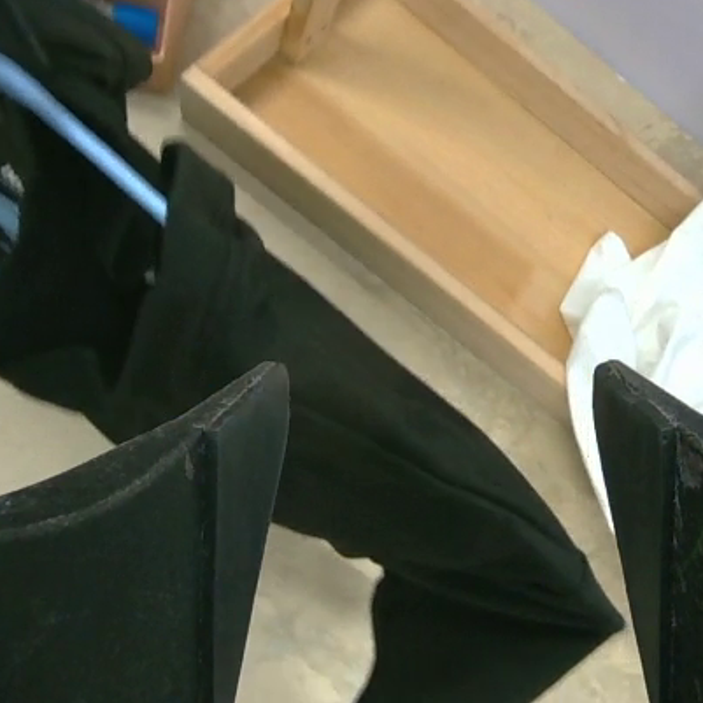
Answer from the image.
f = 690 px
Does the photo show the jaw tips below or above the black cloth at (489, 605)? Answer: Above.
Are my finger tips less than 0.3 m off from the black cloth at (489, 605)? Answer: Yes.
